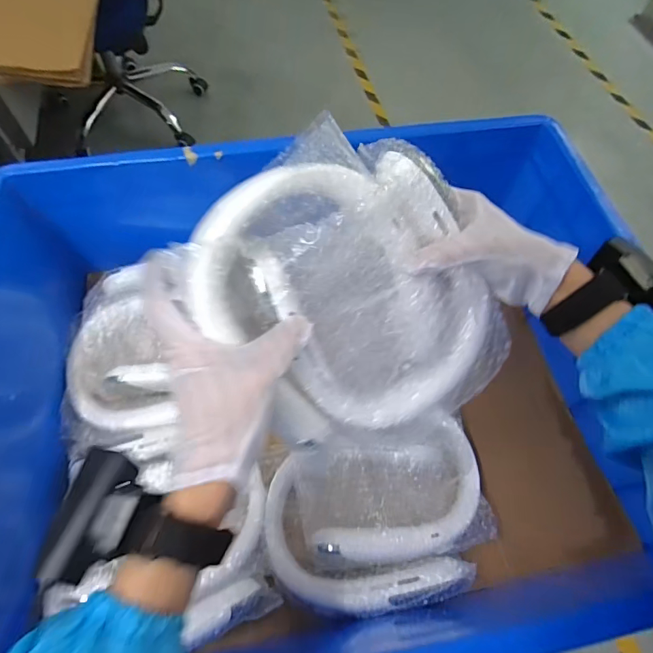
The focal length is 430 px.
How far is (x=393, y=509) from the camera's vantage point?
0.480 m

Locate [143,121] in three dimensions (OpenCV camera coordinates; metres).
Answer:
(-0.708, -0.795, 1.667)

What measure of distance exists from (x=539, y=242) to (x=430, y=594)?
35.2cm

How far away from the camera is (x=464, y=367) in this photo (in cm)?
36.4

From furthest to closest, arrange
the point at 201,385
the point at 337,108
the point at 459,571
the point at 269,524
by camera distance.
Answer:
the point at 337,108
the point at 269,524
the point at 459,571
the point at 201,385

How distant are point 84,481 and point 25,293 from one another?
425 millimetres

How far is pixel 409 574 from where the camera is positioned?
0.441m

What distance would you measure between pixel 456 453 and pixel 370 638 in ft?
0.707

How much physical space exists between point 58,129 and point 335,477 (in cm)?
168.6

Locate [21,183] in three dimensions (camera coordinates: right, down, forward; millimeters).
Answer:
(-362, -170, 510)

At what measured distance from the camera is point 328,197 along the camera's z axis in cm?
30.5

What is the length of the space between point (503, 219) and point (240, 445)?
25.4cm

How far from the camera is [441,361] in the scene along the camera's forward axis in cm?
36.5

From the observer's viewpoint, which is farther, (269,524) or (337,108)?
(337,108)

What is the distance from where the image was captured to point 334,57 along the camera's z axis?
6.224 ft

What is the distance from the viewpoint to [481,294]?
36.0 cm

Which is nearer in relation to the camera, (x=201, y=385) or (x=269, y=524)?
(x=201, y=385)

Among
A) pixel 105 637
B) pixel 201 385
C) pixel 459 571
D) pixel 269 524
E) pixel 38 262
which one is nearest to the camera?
pixel 105 637

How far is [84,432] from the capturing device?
1.745 feet

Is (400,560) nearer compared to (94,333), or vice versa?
(400,560)

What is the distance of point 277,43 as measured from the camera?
1.954m

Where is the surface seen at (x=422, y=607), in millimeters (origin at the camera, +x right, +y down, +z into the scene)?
(96, 282, 431)

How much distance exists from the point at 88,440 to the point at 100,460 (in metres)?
0.334
